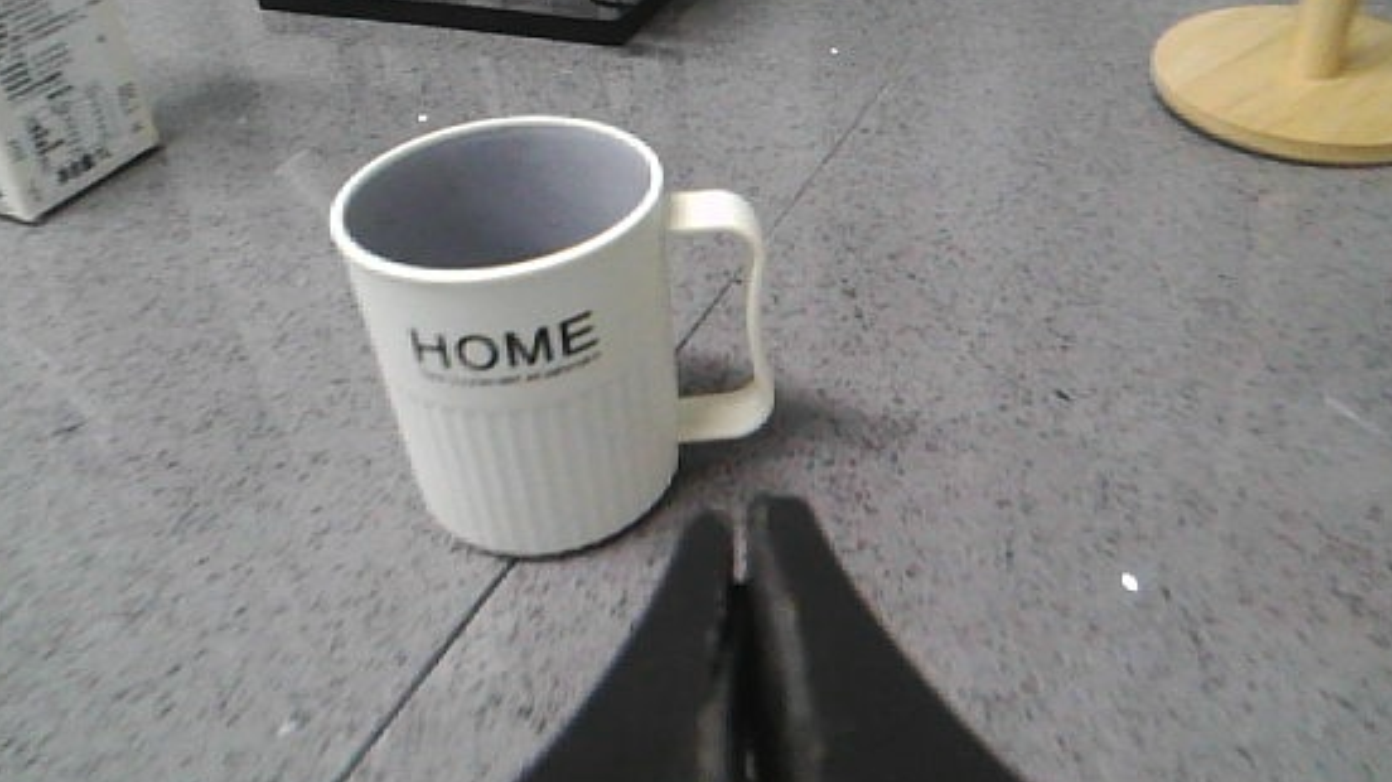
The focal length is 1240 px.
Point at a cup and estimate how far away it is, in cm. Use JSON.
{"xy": [500, 243], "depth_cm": 34.6}
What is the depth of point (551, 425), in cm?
30.7
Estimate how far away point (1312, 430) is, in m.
0.365
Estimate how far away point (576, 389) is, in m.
0.304
